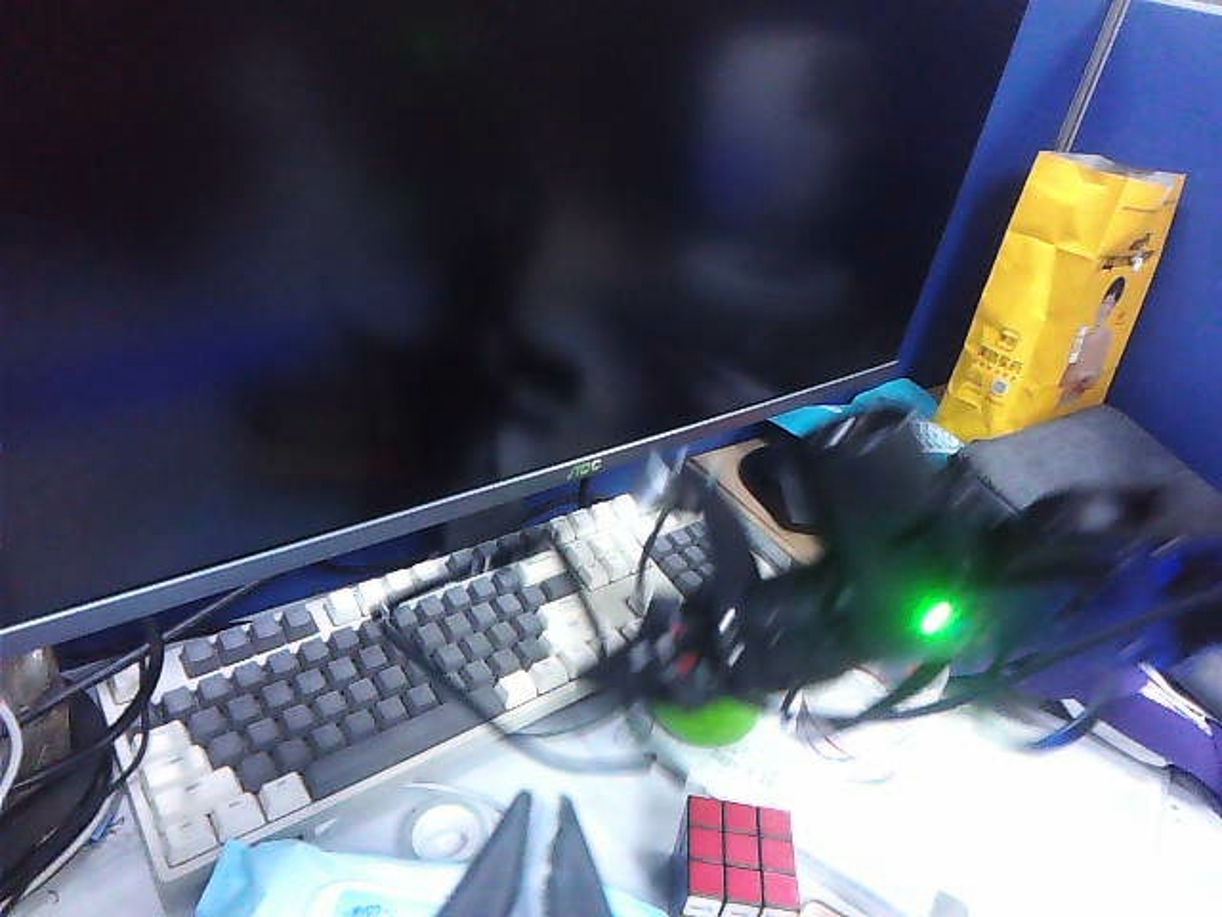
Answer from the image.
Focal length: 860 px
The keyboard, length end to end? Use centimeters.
35.4
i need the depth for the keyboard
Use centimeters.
49.7
